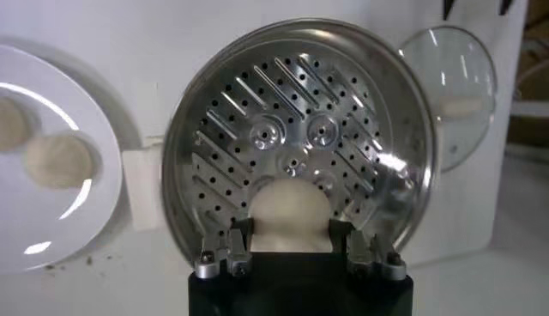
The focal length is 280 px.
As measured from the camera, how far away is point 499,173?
63.3 centimetres

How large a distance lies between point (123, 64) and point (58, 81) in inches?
3.22

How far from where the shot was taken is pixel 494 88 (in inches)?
22.63

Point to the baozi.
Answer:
[291,210]

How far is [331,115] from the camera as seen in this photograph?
348 mm

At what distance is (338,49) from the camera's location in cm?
31.6

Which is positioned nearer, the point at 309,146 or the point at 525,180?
the point at 309,146

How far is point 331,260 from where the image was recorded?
16.0 centimetres

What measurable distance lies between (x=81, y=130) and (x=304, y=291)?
40.8 cm

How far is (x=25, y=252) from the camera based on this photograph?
0.423 metres

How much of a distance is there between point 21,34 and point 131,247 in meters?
0.338

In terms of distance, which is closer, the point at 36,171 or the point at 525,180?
the point at 36,171

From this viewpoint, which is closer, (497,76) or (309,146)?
(309,146)

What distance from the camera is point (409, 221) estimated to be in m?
0.329

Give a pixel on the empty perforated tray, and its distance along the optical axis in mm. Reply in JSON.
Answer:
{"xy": [292, 121], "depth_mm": 336}

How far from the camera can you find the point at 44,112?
0.386m

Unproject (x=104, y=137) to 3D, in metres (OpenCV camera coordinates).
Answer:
(-0.246, -0.030, 0.396)

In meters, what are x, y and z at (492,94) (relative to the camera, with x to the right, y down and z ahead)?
(0.446, -0.133, 0.577)

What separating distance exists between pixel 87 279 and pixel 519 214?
108.2cm
